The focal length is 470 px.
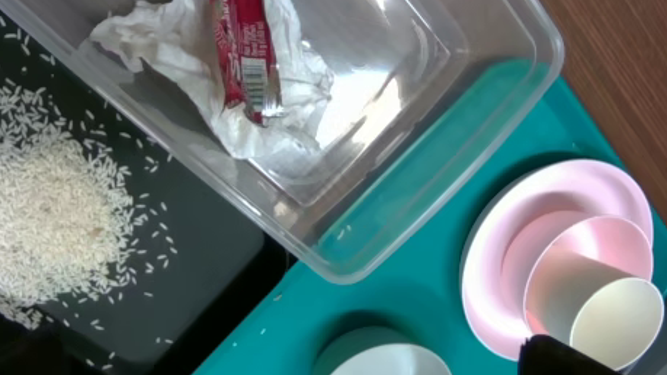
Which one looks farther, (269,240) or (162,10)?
(269,240)

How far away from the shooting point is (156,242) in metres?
0.33

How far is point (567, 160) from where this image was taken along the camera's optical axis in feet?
1.35

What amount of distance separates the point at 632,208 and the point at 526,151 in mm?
114

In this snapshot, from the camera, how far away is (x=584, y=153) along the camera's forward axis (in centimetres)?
41.4

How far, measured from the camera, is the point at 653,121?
429mm

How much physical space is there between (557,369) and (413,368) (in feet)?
1.13

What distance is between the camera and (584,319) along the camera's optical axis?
34.0 cm

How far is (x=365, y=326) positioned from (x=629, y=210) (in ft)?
0.82

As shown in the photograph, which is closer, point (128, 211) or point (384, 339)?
point (128, 211)

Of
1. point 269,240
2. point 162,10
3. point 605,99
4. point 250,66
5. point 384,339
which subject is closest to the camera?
point 162,10

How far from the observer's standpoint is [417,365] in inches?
15.87

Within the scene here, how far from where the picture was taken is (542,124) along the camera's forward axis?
1.299ft

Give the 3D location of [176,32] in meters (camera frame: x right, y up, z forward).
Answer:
(-0.087, 0.085, 0.253)

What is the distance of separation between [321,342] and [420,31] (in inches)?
10.10

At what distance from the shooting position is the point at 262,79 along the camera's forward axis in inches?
11.09

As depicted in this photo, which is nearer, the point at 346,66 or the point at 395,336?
the point at 346,66

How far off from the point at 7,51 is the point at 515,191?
0.37m

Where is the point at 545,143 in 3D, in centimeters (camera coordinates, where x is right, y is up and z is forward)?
(17.3, 3.7, 40.2)

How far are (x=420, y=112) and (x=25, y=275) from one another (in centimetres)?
30.6

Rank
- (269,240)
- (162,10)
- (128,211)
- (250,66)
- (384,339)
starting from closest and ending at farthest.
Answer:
(162,10) → (250,66) → (128,211) → (269,240) → (384,339)

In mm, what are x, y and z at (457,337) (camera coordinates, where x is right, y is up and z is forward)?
(110, -135, 433)

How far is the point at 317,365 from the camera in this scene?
1.284 feet
